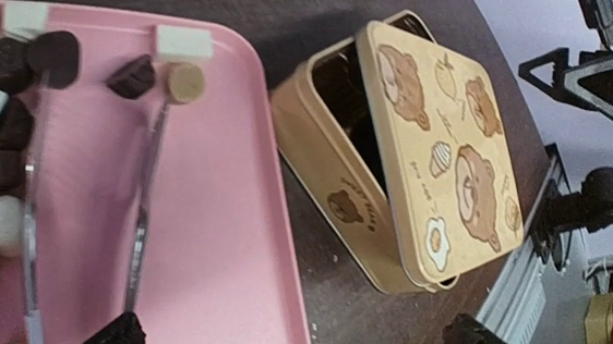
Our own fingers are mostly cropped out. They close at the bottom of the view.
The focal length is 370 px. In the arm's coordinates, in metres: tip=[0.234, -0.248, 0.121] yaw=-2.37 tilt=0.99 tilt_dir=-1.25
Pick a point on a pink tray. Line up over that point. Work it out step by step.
Pink tray: pixel (220, 309)
Spot straight below the gripper: (182, 317)
Offset right in the picture ≈ 0.022 m
Offset up in the picture ≈ 0.005 m
Picture right, in the arm's axes = (cos(yaw), sin(yaw)) = (cos(-2.37), sin(-2.37)) = (-0.717, -0.697)
Picture up, in the arm's axes = (-sin(yaw), cos(yaw)) = (0.697, -0.717)
Move = offset right · picture right + offset up · picture up = 0.022 · (-0.717, -0.697) + 0.005 · (0.697, -0.717) = (-0.012, -0.019) m
Target = tip + move = (0.234, -0.248) + (-0.012, -0.019) = (0.222, -0.267) m
Distance to move = √((-0.012)² + (-0.019)²) = 0.022 m
Lined up before moving (within 0.02 m)? 0.022 ≥ 0.02, so no
